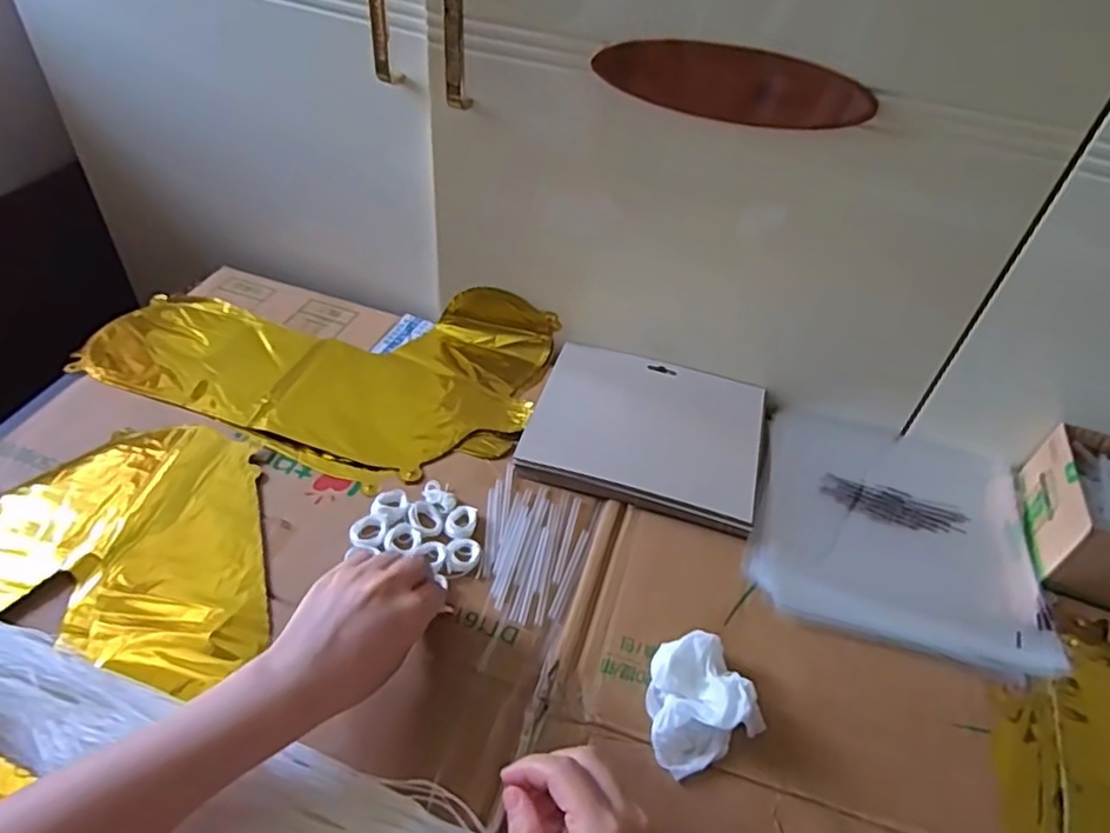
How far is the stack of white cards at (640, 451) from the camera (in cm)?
60.7
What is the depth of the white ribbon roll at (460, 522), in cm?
52.5
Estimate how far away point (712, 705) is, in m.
0.419
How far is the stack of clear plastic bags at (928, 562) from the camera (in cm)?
57.0
